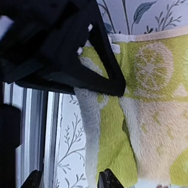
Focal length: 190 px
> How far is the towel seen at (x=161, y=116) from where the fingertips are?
3.6 inches
